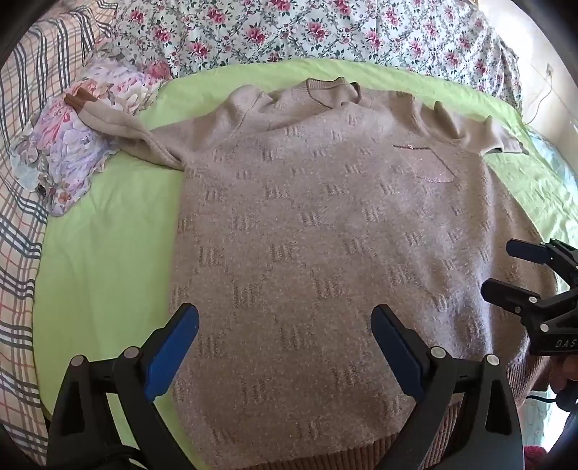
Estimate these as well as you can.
1. Estimate how far pixel (450, 317) lies from pixel (251, 83) in the physical scene.
(A) 55 cm (B) 179 cm (C) 99 cm
(A)
2. Checking: how far is pixel (380, 282) from my camera right now?
(A) 19 cm (B) 40 cm
(A)
3. Judging by depth only, is pixel (251, 83) nearer to the viewer than pixel (210, 285)?
(A) Yes (B) No
(B)
4. hey which is further back, pixel (241, 311) or pixel (194, 174)
(A) pixel (194, 174) (B) pixel (241, 311)
(A)
5. For this image, determine the depth of pixel (453, 285).
(A) 17 cm (B) 4 cm (C) 8 cm (D) 2 cm
(A)
